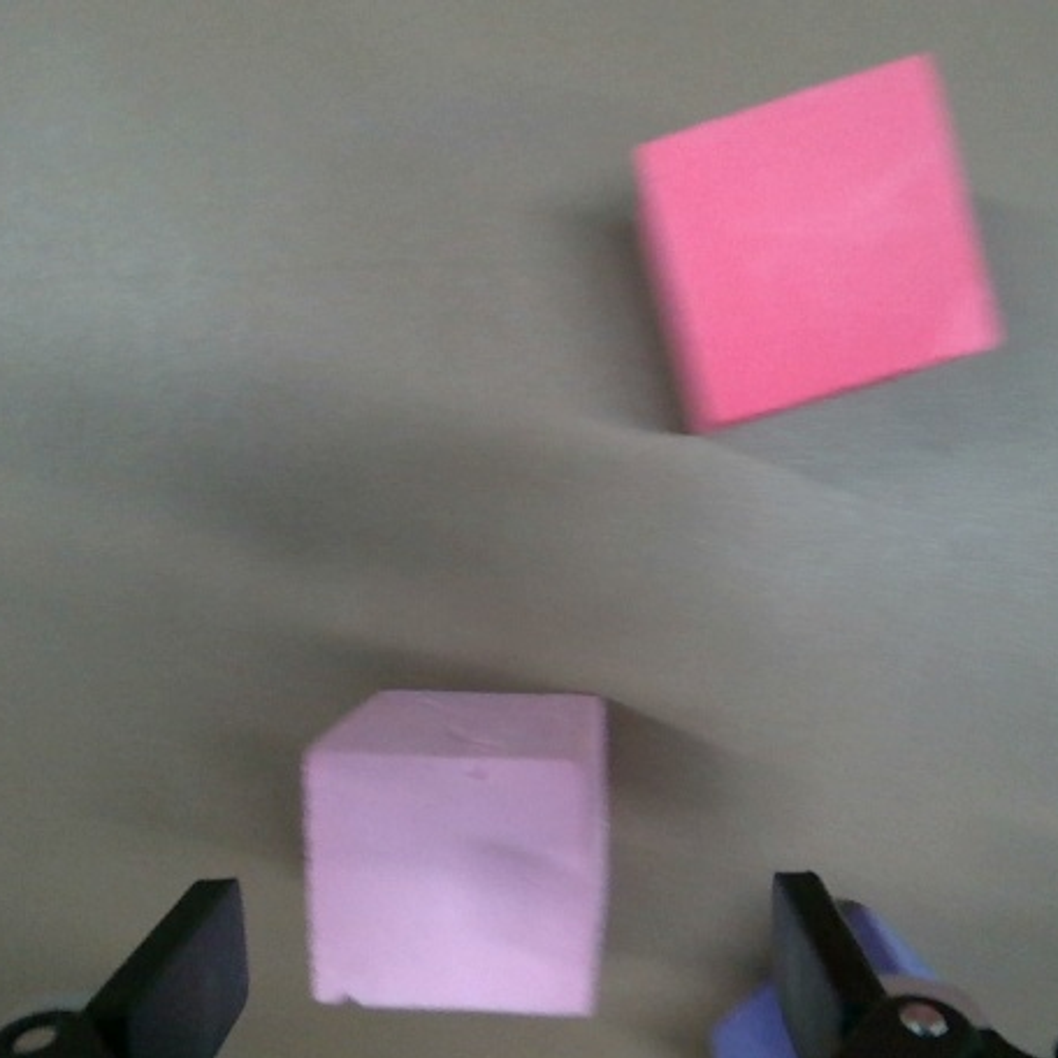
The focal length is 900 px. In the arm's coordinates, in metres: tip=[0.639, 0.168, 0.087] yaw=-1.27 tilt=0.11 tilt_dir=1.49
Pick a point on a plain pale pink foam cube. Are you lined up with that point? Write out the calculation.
Plain pale pink foam cube: at (458, 817)
Spot straight below the gripper: (532, 825)
Offset right in the picture ≈ -0.016 m
Offset up in the picture ≈ 0.001 m
Picture right, in the arm's axes = (cos(yaw), sin(yaw)) = (cos(-1.27), sin(-1.27)) = (0.296, -0.955)
Picture up, in the arm's axes = (-sin(yaw), cos(yaw)) = (0.955, 0.296)
Move = offset right · picture right + offset up · picture up = -0.016 · (0.296, -0.955) + 0.001 · (0.955, 0.296) = (-0.004, 0.016) m
New position = tip + move = (0.639, 0.168) + (-0.004, 0.016) = (0.635, 0.184) m
Distance to move = √((-0.004)² + 0.016²) = 0.016 m
Lined up (within 0.02 m)? 0.016 < 0.02, so yes
